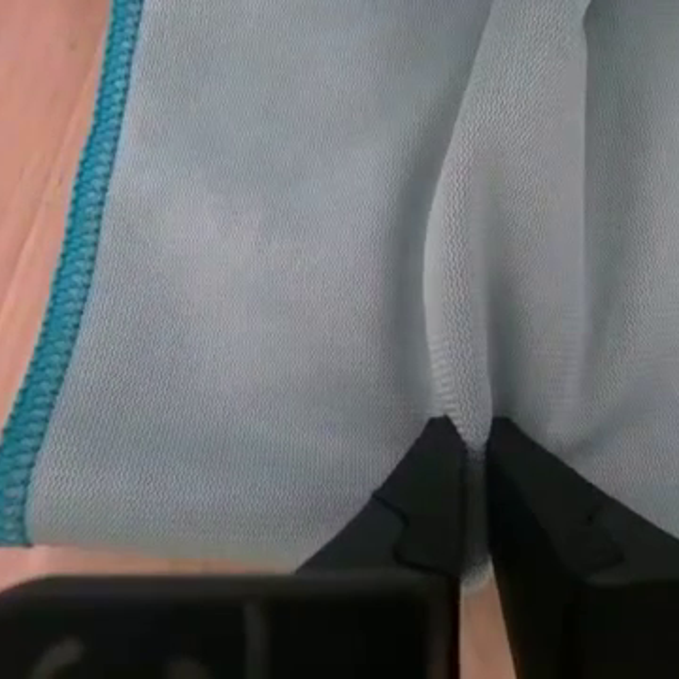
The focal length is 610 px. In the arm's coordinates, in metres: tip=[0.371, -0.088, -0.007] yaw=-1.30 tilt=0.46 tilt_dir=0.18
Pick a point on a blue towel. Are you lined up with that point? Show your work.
Blue towel: at (297, 283)
Where the gripper would land: (472, 451)
Error right in the picture ~ -0.032 m
Error up in the picture ~ 0.031 m
Picture right, in the arm's axes = (cos(yaw), sin(yaw)) = (cos(-1.30), sin(-1.30)) = (0.267, -0.964)
Picture up, in the arm's axes = (-sin(yaw), cos(yaw)) = (0.964, 0.267)
Move = error right * picture right + error up * picture up = -0.032 * (0.267, -0.964) + 0.031 * (0.964, 0.267) = (0.021, 0.039) m
Goal = tip + move = (0.371, -0.088) + (0.021, 0.039) = (0.392, -0.049) m
Length of the move = sqrt(0.021**2 + 0.039**2) = 0.044 m
Lined up (within 0.02 m)? 0.044 >= 0.02, so no
